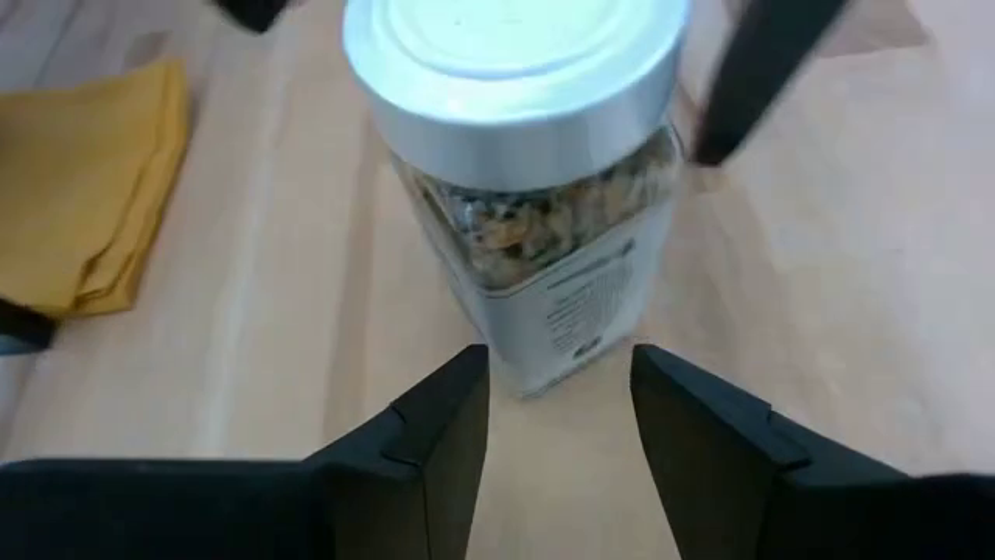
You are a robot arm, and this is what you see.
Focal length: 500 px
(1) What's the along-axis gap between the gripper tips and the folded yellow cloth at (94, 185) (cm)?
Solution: 10.1
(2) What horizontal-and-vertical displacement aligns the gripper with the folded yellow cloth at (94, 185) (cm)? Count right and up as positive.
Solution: [-17.2, +2.5]
